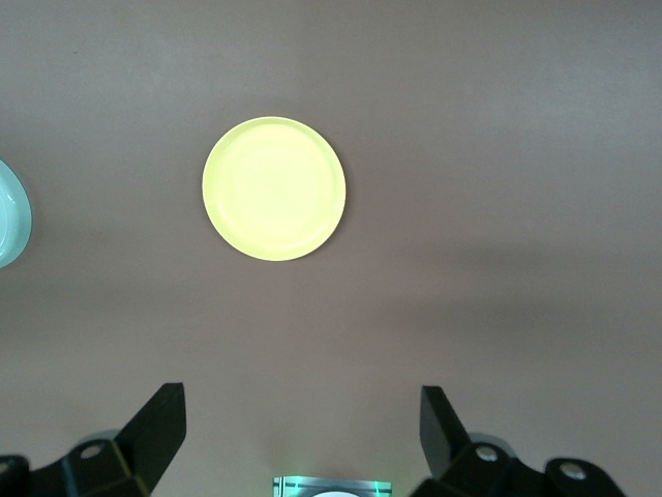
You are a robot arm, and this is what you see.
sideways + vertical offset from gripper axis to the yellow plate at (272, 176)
left by 6.6 centimetres and up by 11.3 centimetres
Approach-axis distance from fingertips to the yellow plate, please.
37.9 centimetres
